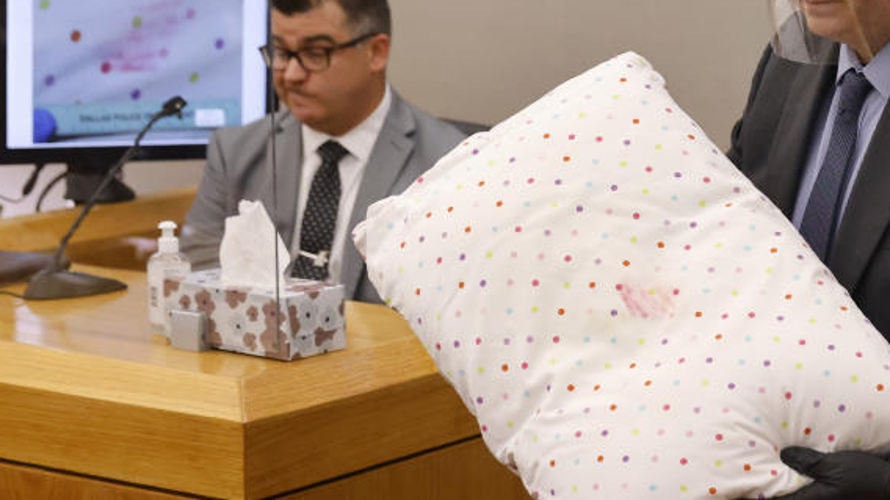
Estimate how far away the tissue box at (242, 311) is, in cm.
196.5
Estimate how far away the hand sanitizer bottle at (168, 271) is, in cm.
205.9
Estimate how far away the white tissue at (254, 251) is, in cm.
198.2
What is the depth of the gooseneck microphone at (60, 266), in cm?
226.2
